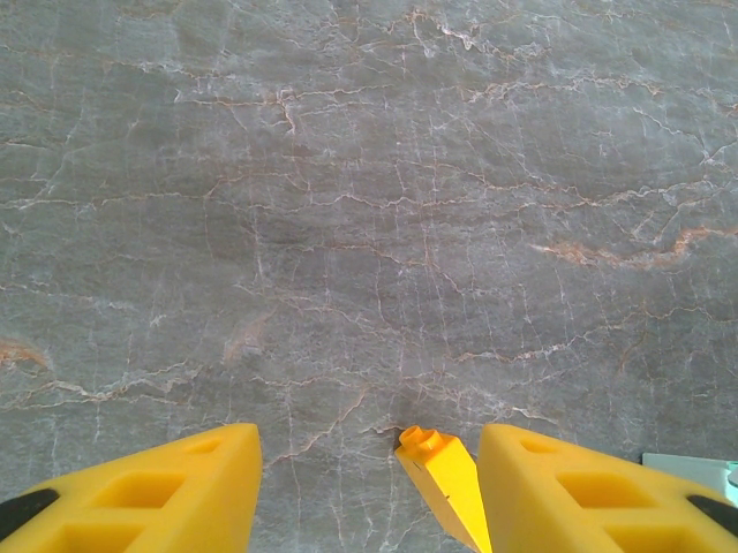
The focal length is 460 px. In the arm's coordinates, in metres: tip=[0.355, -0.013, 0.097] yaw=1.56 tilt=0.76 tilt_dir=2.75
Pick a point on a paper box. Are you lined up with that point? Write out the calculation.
Paper box: at (698, 466)
Going straight down, the gripper lands at: (297, 421)
Gap right in the picture ≈ 0.172 m
Gap up in the picture ≈ -0.023 m
Picture right, in the arm's axes = (cos(yaw), sin(yaw)) = (cos(1.56), sin(1.56)) = (0.011, 1.000)
Picture up, in the arm's axes = (-sin(yaw), cos(yaw)) = (-1.000, 0.011)
Move = gap right * picture right + gap up * picture up = 0.172 * (0.011, 1.000) + (-0.023) * (-1.000, 0.011) = (0.025, 0.172) m
Goal = tip + move = (0.355, -0.013) + (0.025, 0.172) = (0.380, 0.159) m
Length of the move = sqrt(0.025^2 + 0.172^2) = 0.174 m
Lined up (within 0.02 m)? 0.174 >= 0.02, so no
